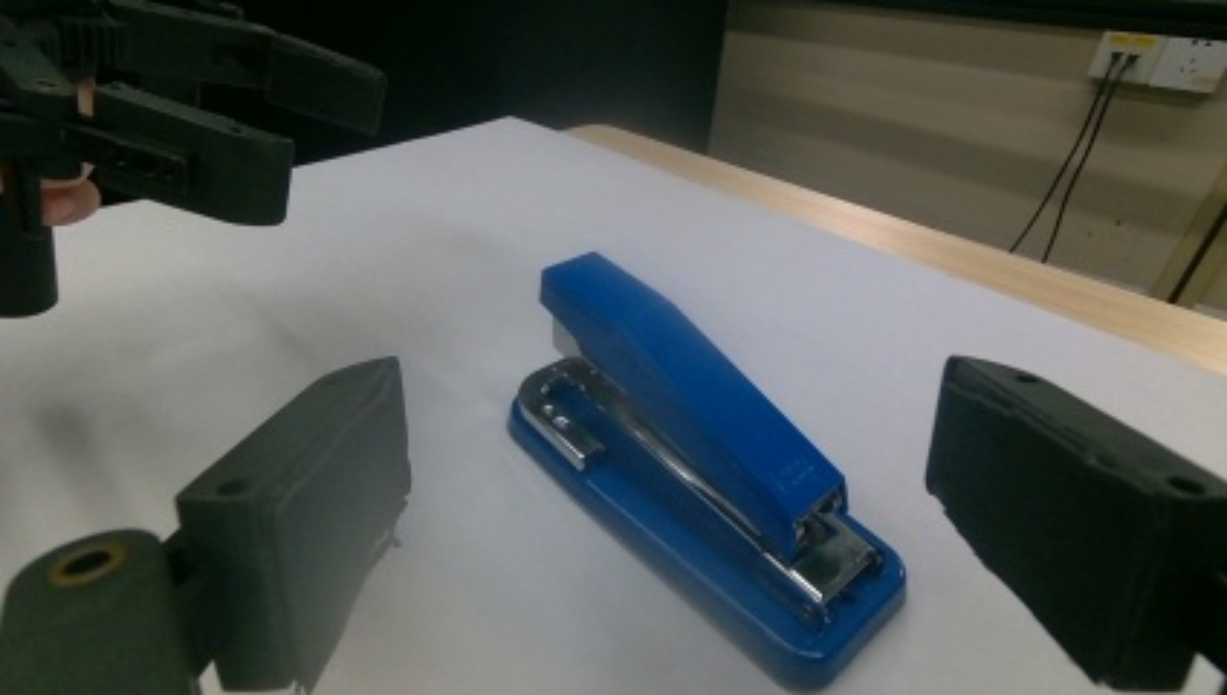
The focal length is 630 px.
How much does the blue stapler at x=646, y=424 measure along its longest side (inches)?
5.0
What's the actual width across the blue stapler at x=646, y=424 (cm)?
5.9
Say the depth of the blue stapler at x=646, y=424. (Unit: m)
0.191
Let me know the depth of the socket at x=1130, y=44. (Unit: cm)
103.1
